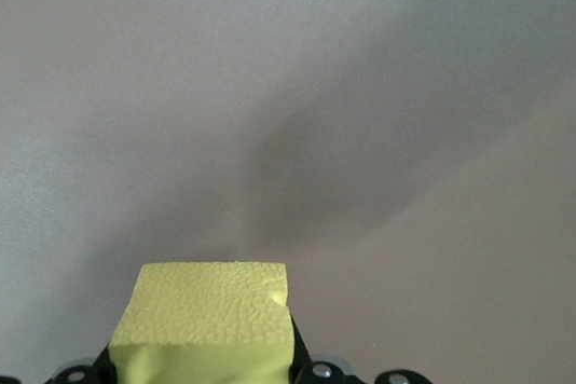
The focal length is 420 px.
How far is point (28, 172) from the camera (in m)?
0.251
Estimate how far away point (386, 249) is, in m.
0.269
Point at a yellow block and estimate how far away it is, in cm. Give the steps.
Pixel: (203, 344)
Opposite edges: (109, 348), (292, 348)
Size in pixels = 292 − 109 = 183 px
Actual size ≈ 5.4 cm
Depth = focal length × actual size / size in pixels = 420 × 5.4 / 183 = 12.4 cm
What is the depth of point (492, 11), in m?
0.228
